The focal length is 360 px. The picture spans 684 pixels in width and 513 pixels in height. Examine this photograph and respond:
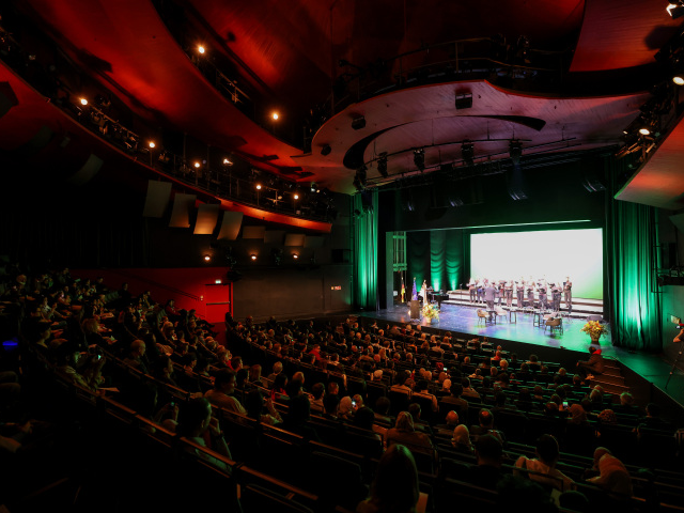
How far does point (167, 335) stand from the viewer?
24.4 feet

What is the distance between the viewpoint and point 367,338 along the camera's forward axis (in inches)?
395

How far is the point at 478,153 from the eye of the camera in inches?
556

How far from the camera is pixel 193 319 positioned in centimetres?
1067

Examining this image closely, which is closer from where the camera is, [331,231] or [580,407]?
[580,407]

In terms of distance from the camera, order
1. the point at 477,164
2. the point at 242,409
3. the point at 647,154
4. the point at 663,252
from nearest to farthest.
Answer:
the point at 242,409 → the point at 647,154 → the point at 663,252 → the point at 477,164

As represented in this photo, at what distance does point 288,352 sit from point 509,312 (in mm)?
10791

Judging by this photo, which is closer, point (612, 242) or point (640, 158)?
point (640, 158)

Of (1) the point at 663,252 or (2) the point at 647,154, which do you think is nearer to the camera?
(2) the point at 647,154

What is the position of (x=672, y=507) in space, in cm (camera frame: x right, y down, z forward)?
(203, 154, 225)

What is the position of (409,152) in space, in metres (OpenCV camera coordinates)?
(2.71, -4.18, 14.51)

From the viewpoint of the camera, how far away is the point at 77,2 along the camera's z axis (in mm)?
7859

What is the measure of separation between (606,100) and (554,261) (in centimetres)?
971

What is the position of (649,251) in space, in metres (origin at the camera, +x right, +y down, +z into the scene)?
(8.99, -0.14, 10.72)

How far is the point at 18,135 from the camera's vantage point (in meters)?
7.84

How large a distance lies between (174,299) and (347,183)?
9577mm

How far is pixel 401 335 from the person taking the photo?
1154 cm

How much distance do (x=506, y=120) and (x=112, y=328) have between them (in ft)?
38.0

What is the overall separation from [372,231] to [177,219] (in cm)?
1020

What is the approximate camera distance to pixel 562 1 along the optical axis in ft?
28.9

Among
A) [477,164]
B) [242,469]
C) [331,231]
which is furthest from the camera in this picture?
[331,231]

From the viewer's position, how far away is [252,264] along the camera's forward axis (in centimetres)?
1644

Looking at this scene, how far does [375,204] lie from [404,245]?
11.3 feet
